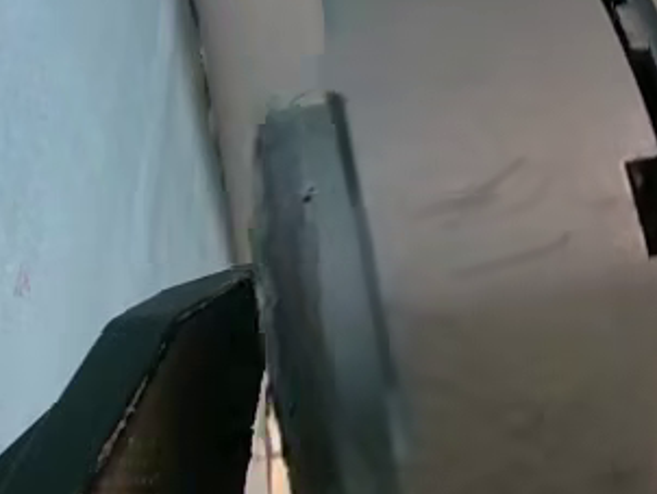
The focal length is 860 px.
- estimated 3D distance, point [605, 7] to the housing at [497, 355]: 1.5 inches.
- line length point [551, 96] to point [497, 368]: 1.0 inches.
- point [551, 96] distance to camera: 3.1 inches.
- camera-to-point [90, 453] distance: 2.8 inches.
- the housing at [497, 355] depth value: 2.8 inches.
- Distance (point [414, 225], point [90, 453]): 1.2 inches.
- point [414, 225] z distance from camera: 3.0 inches.
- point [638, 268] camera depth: 2.8 inches.
